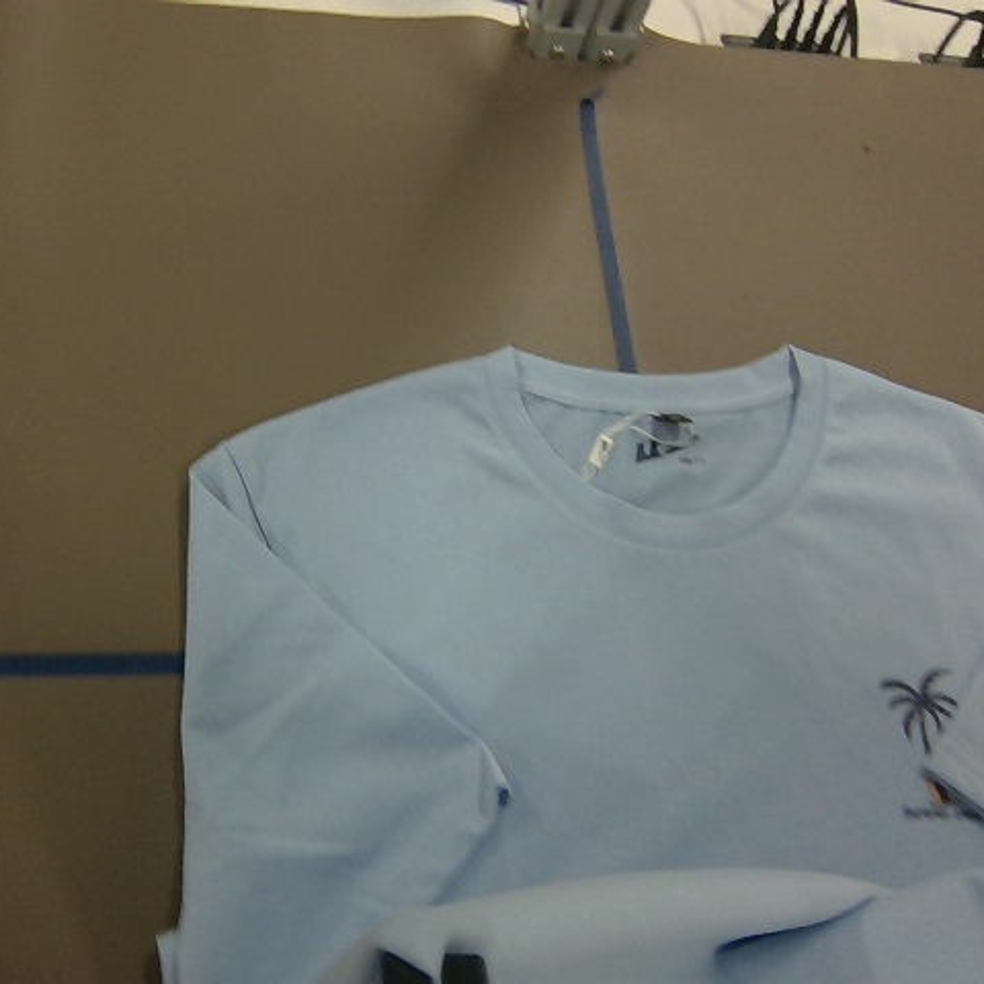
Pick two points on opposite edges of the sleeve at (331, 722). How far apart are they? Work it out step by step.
Actual size ≈ 12.8 cm
Endpoints: (183, 714), (469, 731)
Apparent size = √((469 - 183)² + (731 - 714)²) = 287 px
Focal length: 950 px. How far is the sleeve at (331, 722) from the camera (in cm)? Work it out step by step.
Depth = focal length · actual size / apparent size = 950 · 12.8 / 287 = 42.4 cm
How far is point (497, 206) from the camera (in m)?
0.553
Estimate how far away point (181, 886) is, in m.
0.393
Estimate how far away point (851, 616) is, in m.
0.475
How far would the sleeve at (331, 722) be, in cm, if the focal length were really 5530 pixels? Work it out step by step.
Depth = focal length · actual size / apparent size = 5530 · 12.8 / 287 = 246.6 cm
